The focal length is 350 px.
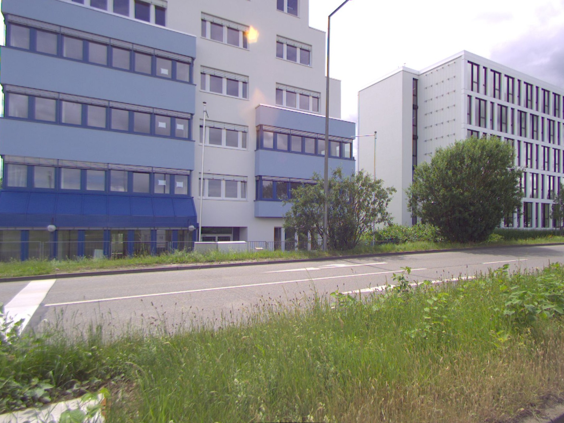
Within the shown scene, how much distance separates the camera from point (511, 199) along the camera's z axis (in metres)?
19.2

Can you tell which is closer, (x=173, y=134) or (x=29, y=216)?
(x=29, y=216)

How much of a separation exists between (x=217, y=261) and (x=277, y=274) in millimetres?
2610

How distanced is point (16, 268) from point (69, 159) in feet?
42.3

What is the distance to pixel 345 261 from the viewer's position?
11645 mm

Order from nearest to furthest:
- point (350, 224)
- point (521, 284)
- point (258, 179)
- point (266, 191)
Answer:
1. point (521, 284)
2. point (350, 224)
3. point (258, 179)
4. point (266, 191)

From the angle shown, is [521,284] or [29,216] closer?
[521,284]

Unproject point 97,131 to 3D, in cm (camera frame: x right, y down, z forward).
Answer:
(-1092, -453, 2087)

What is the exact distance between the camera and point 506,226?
37.9m

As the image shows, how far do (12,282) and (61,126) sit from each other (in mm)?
15017

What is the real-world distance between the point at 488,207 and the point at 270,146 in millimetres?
15094

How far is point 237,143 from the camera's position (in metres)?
26.1

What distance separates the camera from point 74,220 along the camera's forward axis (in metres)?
19.2

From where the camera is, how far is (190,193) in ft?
79.5

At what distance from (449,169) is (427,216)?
2770 millimetres

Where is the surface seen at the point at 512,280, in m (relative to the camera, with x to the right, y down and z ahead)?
(3.24, 0.93, 4.78)

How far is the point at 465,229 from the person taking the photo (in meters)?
18.7

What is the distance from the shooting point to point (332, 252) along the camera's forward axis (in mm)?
13632

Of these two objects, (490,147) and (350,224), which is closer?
(350,224)

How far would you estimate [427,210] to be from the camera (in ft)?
62.4

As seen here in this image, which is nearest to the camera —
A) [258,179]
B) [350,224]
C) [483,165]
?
[350,224]

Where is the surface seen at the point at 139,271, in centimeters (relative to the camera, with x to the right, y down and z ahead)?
(-386, 156, 952)

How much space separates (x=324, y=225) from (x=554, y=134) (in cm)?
4782
